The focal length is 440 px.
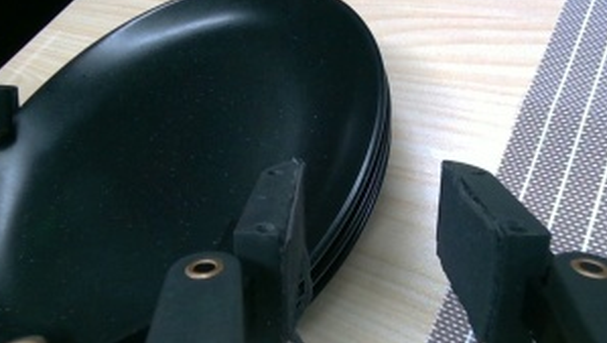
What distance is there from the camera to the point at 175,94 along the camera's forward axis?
252 millimetres

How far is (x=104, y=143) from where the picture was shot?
0.253 m

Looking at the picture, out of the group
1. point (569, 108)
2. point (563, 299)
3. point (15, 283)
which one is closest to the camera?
point (563, 299)

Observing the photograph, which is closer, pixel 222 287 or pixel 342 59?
pixel 222 287

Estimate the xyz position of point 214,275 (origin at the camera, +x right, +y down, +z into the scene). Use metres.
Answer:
(-0.014, 0.016, 0.070)

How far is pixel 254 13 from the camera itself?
0.243 m

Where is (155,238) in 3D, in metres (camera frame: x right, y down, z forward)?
(-0.069, 0.032, 0.214)

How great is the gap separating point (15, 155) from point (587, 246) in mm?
275

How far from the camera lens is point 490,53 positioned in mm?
214

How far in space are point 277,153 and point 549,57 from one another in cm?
13.6

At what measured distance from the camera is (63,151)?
254 millimetres

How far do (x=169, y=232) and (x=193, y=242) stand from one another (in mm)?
16

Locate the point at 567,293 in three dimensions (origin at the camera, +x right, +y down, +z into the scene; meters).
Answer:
(0.039, 0.018, 0.063)

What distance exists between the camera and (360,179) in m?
0.158

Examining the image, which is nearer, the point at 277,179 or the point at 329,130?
the point at 277,179

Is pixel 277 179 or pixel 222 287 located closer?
pixel 222 287

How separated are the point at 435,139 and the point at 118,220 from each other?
0.160 m

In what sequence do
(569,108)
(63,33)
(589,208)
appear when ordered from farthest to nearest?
(63,33) → (569,108) → (589,208)

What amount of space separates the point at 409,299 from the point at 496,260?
0.097 meters

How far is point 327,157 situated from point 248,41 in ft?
0.316

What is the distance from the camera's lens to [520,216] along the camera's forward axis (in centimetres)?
7.6

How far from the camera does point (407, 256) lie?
173mm

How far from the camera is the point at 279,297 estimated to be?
0.241ft
